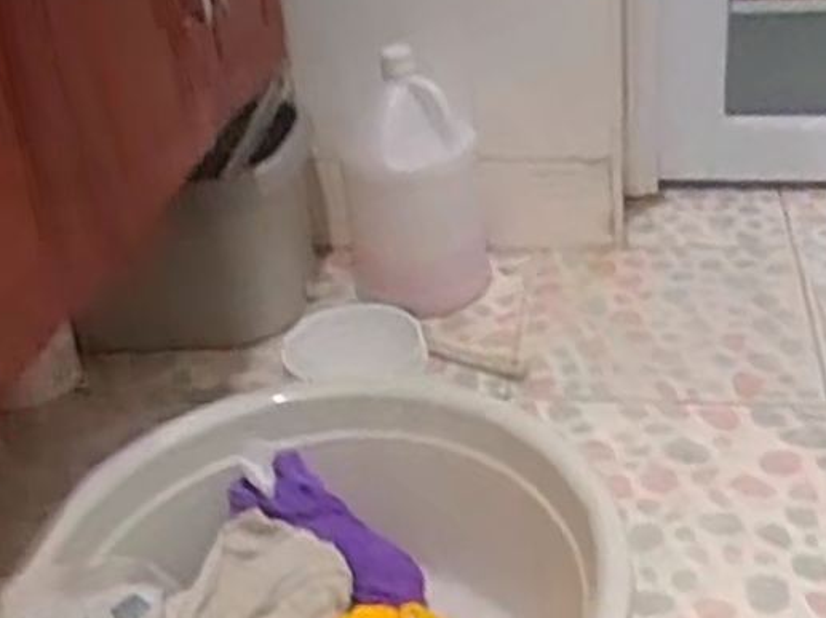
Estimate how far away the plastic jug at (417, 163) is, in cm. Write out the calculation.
Edge pixels: (396, 43), (427, 318)
Physical span ≈ 29.3 cm
Span in pixels = √((427 - 396)² + (318 - 43)²) = 277 px
Focal length ≈ 1140 px
Distance = focal length × physical span / span in pixels = 1140 × 29.3 / 277 = 120.6 cm
